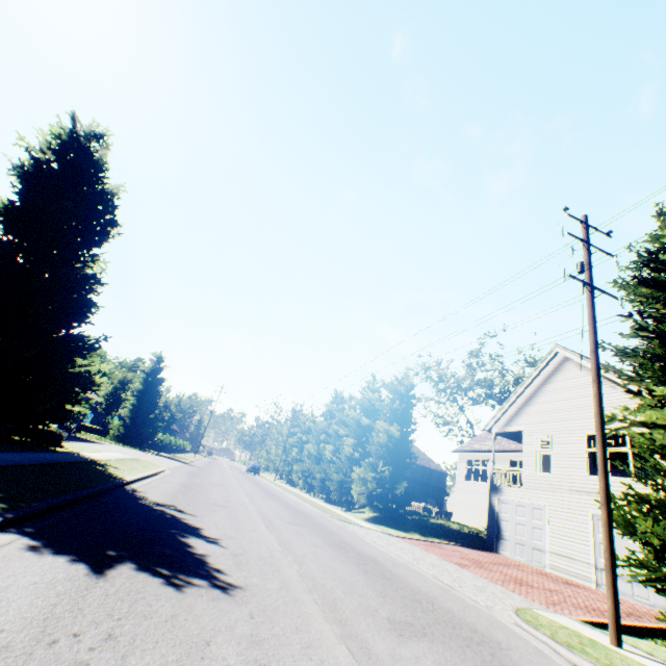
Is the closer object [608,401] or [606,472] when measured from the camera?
[606,472]

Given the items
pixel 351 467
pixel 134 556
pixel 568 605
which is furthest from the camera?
pixel 351 467

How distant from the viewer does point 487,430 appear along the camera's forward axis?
21.8 meters

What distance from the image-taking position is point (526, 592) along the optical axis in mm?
10836

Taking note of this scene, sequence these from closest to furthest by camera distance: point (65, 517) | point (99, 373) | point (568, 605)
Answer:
point (65, 517)
point (568, 605)
point (99, 373)

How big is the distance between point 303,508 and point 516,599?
12345mm

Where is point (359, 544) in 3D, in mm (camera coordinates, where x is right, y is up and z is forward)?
(901, -7194, 11312)

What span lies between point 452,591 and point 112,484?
30.3ft

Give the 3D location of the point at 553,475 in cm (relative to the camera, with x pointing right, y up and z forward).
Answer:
(1117, -721, 1691)

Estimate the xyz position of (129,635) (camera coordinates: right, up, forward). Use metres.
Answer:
(-1.76, -2.61, 2.88)

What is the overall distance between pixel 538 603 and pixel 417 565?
3578 mm

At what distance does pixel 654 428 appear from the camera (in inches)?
352

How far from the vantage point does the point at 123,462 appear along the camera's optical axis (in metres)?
15.4

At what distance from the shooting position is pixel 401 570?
8.84 meters

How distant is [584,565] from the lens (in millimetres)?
14211

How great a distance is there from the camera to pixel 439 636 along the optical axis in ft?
16.2

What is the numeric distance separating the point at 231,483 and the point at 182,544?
1795 centimetres

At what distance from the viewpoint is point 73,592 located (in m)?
3.31

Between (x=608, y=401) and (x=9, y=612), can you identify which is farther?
(x=608, y=401)

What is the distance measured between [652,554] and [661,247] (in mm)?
9329

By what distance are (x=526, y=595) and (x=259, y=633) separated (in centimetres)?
1095

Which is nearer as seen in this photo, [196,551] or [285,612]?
[285,612]

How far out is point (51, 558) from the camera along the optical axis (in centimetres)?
394
